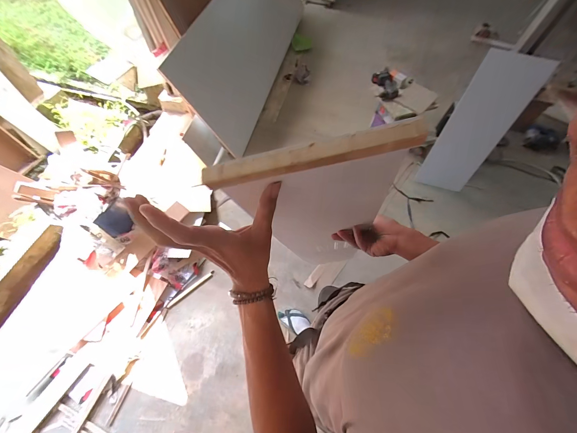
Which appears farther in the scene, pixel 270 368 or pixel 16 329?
pixel 16 329

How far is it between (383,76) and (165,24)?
5.528 feet

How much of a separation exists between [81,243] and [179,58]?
113.3cm

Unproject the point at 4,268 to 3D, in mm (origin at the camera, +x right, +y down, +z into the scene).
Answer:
(-2191, 403, 1986)

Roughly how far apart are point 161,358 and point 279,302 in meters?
0.694

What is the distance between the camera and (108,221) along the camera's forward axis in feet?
4.589

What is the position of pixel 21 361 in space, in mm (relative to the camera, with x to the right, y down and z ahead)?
(-1399, 758, 1347)

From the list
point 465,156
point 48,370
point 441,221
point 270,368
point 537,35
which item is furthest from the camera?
point 441,221

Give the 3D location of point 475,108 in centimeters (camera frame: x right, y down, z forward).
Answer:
(102.3, -59.4, 140.9)

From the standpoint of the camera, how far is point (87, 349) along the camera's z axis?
4.386ft

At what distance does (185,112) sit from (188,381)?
88.70 inches

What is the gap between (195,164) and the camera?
1.976 m

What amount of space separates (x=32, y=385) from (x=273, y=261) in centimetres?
135.6

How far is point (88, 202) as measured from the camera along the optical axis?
1343 mm

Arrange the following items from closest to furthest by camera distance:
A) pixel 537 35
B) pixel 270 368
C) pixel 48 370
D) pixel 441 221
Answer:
1. pixel 270 368
2. pixel 537 35
3. pixel 48 370
4. pixel 441 221

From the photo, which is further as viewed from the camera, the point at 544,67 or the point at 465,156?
the point at 465,156

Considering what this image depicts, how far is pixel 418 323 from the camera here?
0.622ft

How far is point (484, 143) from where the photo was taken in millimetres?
1605

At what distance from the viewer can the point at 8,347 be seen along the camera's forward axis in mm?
1395

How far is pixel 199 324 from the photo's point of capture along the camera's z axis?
1.462 meters

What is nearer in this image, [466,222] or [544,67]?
[544,67]

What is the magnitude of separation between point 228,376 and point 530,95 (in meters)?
2.193

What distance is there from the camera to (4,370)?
4.371 feet
